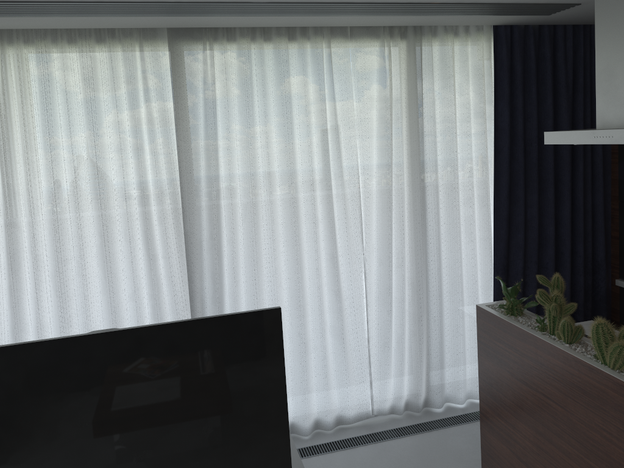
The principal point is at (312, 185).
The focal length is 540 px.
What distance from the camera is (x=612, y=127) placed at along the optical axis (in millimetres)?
2295

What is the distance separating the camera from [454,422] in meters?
3.52

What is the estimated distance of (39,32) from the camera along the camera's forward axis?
9.54 ft

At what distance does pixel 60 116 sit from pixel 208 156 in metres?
0.84

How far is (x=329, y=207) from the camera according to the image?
11.0 ft

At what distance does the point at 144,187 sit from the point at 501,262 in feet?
7.77

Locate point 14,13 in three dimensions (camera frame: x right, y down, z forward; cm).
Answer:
(-136, -79, 247)

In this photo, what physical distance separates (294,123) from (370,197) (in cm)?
68

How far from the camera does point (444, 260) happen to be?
3.66 metres

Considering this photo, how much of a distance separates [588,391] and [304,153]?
1.95 metres

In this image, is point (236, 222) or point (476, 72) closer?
point (236, 222)

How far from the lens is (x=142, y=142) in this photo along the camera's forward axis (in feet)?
10.1

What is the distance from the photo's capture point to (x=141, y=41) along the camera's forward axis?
3.02m

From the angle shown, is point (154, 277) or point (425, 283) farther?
point (425, 283)

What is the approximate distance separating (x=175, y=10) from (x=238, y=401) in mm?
1779

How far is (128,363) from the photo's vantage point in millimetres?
1844

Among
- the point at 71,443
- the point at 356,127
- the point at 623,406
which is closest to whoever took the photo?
the point at 71,443

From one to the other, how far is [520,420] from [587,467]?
0.43 metres

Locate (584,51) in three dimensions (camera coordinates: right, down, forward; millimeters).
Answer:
(1885, -929, 3720)

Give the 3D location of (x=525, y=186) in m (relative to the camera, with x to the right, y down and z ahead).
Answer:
(1.46, 0.00, 3.68)

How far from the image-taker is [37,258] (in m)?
2.99

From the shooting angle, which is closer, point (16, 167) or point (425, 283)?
point (16, 167)

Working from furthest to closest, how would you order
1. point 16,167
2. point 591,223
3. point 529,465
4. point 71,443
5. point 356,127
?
point 591,223, point 356,127, point 16,167, point 529,465, point 71,443
